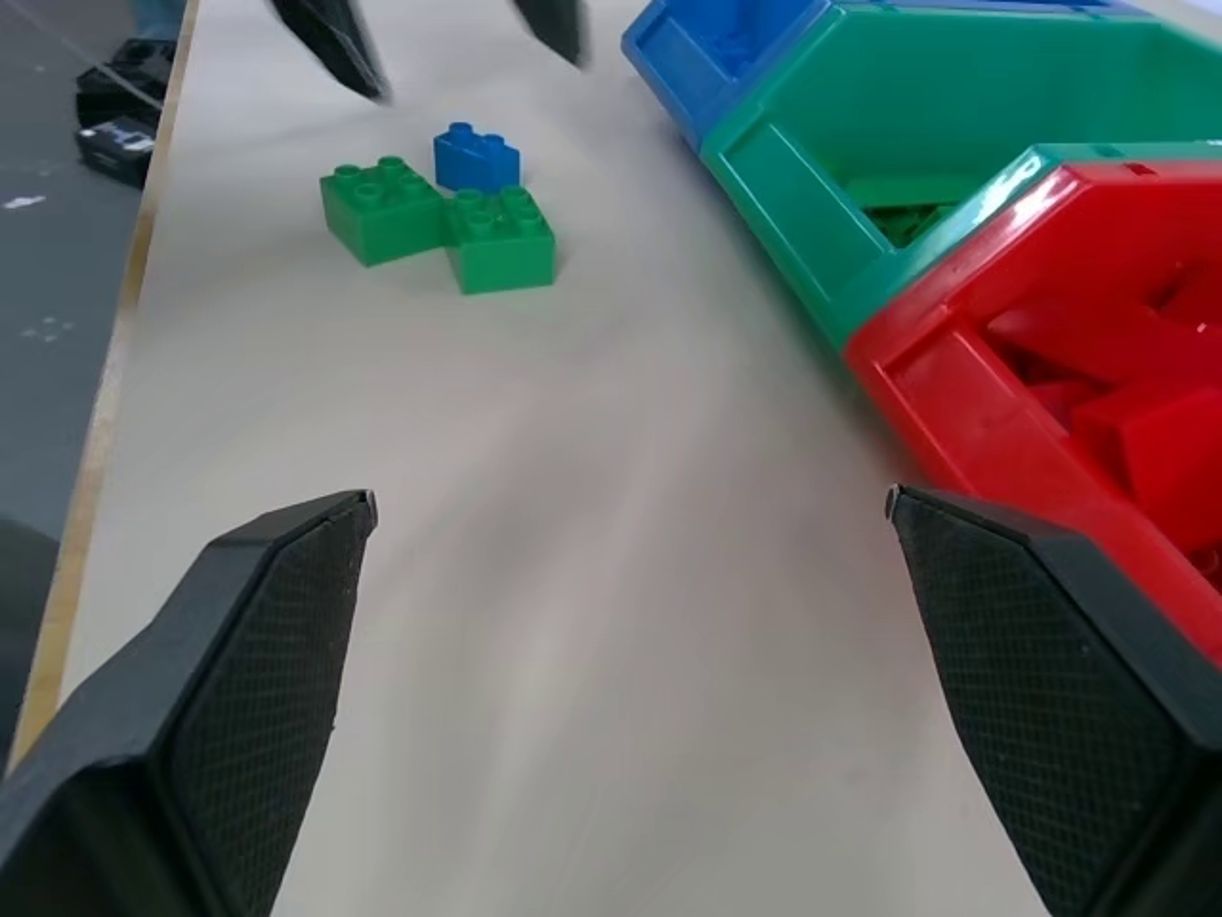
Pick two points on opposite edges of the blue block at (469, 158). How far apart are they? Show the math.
Physical size ≈ 3.3 cm
Edges: (434, 158), (518, 158)
Size in pixels = 518 − 434 = 84 px
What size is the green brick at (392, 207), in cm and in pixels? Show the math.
Physical size ≈ 4.1 cm
Edges: (327, 221), (442, 198)
Size in pixels = √((442 − 327)² + (221 − 198)²) = 117 px
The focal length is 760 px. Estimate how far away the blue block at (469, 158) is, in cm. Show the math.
Distance = focal length × physical size / size in pixels = 760 × 3.3 / 84 = 29.9 cm
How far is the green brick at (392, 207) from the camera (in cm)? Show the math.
Distance = focal length × physical size / size in pixels = 760 × 4.1 / 117 = 26.6 cm
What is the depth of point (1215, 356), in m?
0.156
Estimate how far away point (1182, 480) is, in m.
0.149
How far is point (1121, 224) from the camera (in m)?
0.178
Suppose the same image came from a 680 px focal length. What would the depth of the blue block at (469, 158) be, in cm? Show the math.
Distance = focal length × physical size / size in pixels = 680 × 3.3 / 84 = 26.7 cm
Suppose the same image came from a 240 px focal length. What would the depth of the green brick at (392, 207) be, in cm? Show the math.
Distance = focal length × physical size / size in pixels = 240 × 4.1 / 117 = 8.4 cm
